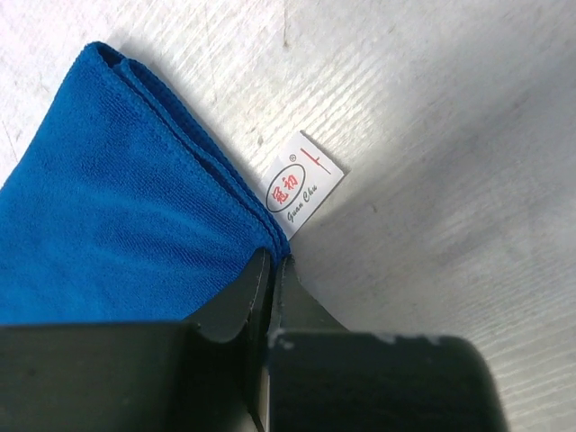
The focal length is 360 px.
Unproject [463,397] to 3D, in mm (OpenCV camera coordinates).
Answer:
(15, 15, 29)

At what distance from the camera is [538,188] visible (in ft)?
0.389

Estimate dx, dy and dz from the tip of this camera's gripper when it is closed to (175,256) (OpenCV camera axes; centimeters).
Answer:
(-4.5, -0.1, 0.9)

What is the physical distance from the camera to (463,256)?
0.435 feet

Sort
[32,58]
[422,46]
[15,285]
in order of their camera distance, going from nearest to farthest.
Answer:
[422,46]
[32,58]
[15,285]

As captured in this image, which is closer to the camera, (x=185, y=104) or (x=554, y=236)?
(x=554, y=236)

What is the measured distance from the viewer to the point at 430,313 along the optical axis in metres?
0.143

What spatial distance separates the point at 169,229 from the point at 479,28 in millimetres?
136

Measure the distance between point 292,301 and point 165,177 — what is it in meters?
0.086

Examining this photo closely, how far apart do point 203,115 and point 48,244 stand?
0.359 ft

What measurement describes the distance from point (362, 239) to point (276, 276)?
0.147 ft

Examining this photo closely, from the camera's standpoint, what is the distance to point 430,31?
0.114m

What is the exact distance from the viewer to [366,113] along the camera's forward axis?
12.8 centimetres

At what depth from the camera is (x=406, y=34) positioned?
0.117 metres

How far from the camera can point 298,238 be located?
15.0 centimetres

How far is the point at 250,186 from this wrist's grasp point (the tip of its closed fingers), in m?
0.033

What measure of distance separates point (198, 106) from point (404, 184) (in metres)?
0.088

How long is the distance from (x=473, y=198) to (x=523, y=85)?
0.128 ft

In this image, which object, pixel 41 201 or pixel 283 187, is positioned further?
pixel 41 201

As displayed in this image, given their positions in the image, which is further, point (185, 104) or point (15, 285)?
point (15, 285)

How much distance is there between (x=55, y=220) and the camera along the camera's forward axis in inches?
6.80

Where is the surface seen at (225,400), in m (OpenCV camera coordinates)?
(-0.010, 0.029, 0.056)

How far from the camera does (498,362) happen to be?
0.461ft

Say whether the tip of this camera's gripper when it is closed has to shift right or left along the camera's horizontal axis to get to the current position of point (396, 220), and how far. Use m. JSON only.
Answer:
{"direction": "right", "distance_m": 0.047}

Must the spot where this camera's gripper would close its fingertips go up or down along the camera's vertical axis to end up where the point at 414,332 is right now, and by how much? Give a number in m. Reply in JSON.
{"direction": "down", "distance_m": 0.030}

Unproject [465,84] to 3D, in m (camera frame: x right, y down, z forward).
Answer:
(0.059, -0.045, 0.116)

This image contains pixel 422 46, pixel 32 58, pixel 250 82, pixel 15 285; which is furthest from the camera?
pixel 15 285
